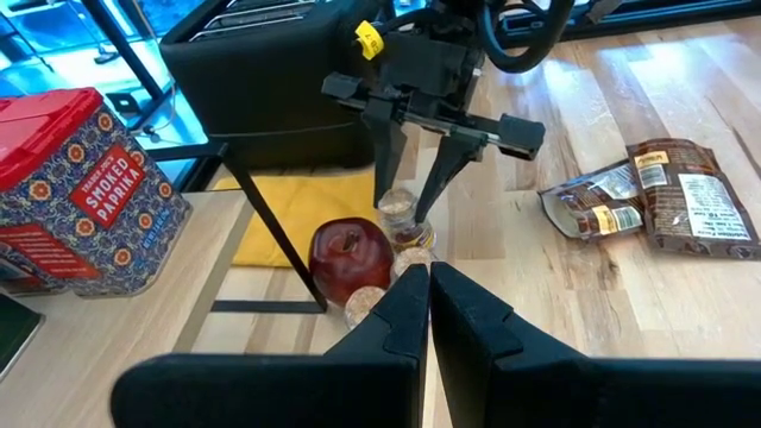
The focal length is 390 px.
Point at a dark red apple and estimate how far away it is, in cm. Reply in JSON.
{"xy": [350, 251], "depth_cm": 28.3}
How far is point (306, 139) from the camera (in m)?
0.444
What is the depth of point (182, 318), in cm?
17.9
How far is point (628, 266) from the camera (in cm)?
30.8
